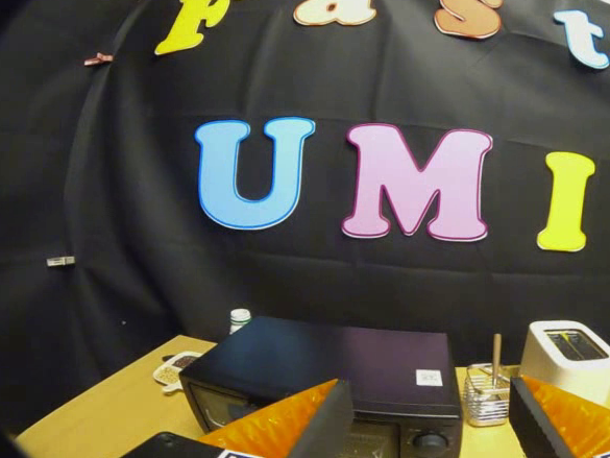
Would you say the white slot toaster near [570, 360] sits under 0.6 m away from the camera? yes
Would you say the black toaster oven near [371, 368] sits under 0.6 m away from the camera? yes
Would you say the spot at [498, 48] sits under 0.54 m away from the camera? no
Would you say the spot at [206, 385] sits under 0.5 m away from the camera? yes
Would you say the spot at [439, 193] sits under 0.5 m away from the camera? no
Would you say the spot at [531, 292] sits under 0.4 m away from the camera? no
